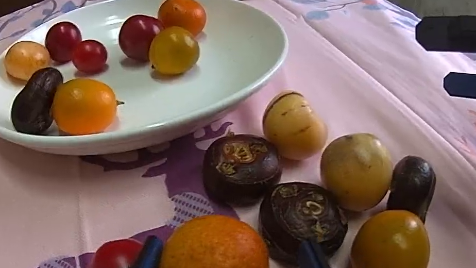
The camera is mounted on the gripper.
Sliding the red cherry tomato near (139, 30) over to the dark fruit near (242, 168) would move it in the image in this vertical direction: down.
From the camera's view, relative to the white plate near (242, 42), the red cherry tomato near (139, 30) is on the left.
The answer for where the white plate near (242, 42) is vertically in the image relative to the dark fruit near (242, 168) is up.
Moving the red cherry tomato near (139, 30) over to the dark fruit near (242, 168) requires a horizontal shift in the frame to the right.
Relative to the white plate near (242, 42), the dark fruit near (242, 168) in camera depth is closer.
Pushing the red cherry tomato near (139, 30) to the dark fruit near (242, 168) moves it, in depth from the camera, closer
